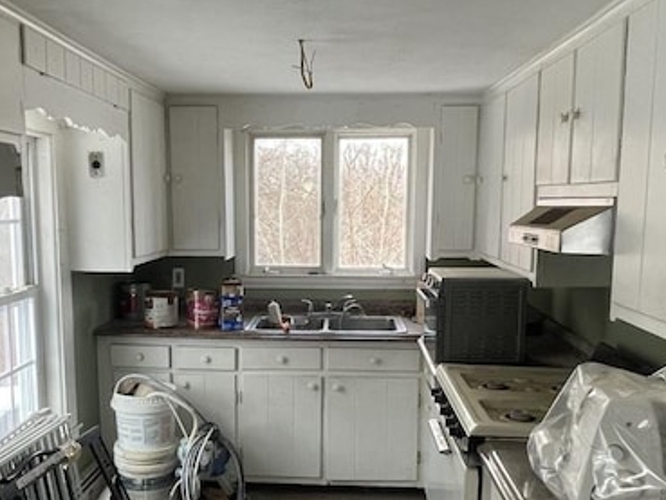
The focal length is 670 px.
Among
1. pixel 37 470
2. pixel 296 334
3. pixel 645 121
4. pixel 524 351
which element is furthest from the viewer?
pixel 296 334

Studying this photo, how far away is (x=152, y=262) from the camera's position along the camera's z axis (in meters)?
4.12

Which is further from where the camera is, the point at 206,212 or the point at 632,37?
the point at 206,212

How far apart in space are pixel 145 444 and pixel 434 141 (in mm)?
2234

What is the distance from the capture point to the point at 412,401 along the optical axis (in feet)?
11.7

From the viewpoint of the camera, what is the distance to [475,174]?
380 cm

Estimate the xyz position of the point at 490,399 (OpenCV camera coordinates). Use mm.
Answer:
(531, 512, 2264)

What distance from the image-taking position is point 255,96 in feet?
12.5

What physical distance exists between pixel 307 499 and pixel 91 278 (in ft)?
5.49

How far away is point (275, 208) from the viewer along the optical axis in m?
4.19

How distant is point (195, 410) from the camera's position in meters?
3.54

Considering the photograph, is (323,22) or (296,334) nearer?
(323,22)

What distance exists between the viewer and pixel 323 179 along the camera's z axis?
4.18 meters

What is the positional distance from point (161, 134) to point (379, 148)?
1309mm

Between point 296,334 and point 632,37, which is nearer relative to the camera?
point 632,37

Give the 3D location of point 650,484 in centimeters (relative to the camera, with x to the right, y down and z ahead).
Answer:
(66, 49, 138)

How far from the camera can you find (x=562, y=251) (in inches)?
80.1

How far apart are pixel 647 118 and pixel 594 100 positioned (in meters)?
0.39

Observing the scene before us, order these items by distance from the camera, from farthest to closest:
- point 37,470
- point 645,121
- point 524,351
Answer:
point 524,351
point 37,470
point 645,121

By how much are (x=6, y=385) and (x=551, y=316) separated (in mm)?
2654

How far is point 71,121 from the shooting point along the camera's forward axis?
263cm

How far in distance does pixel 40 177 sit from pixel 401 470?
2372mm

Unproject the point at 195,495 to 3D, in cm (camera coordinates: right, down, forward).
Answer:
(-67, 120, 315)
